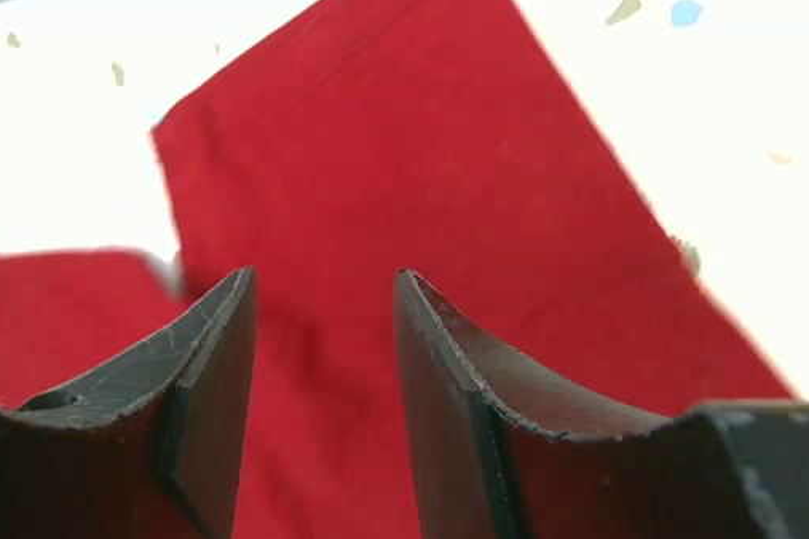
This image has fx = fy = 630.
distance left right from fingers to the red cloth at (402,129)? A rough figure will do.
0.03 meters to the right.
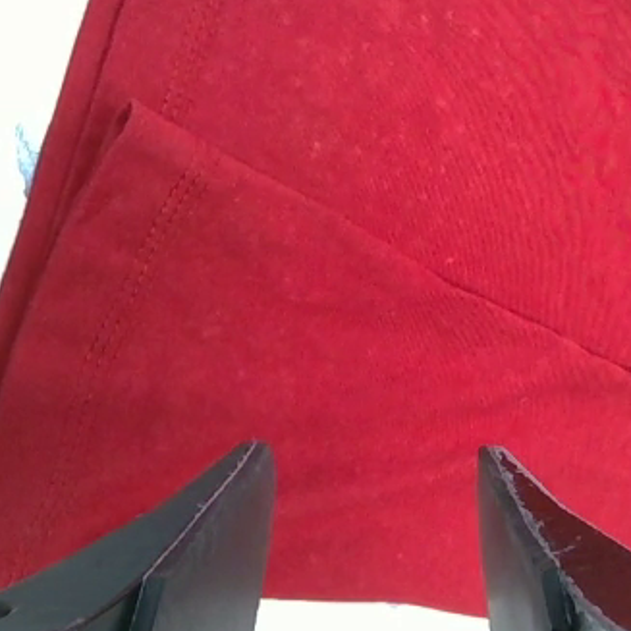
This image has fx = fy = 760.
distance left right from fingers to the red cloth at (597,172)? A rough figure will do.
0.08 meters to the right.
